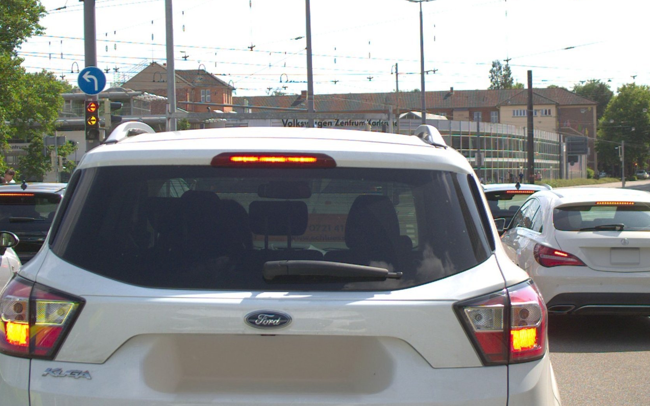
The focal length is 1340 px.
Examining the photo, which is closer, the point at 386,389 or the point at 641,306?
the point at 386,389

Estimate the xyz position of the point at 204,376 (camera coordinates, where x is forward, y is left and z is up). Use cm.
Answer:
(370, 33, -48)

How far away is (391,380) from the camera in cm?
358

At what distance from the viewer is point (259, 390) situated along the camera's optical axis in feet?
11.8

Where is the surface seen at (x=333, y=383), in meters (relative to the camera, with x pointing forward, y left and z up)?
(3.64, -0.02, -0.49)

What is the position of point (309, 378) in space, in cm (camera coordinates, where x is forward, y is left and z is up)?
(367, 4, -48)

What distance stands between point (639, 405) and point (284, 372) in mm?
6066

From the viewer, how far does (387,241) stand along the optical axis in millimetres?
3621

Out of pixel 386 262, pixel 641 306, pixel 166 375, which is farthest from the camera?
pixel 641 306

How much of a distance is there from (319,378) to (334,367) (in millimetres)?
67

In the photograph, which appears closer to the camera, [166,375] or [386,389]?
[166,375]

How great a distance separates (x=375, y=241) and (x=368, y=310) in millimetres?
198

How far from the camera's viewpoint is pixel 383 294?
363cm

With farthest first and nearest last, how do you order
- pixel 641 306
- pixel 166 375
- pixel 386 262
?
pixel 641 306 → pixel 386 262 → pixel 166 375

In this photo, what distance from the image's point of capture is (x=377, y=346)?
359 centimetres

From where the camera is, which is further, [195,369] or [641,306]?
[641,306]

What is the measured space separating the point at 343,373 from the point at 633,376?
748cm

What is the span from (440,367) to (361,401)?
23 centimetres

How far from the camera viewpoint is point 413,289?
11.7 ft

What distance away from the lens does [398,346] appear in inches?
142

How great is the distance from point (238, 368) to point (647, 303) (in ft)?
30.2

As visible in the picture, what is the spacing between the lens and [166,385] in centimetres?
342

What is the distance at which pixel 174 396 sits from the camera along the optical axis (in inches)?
137
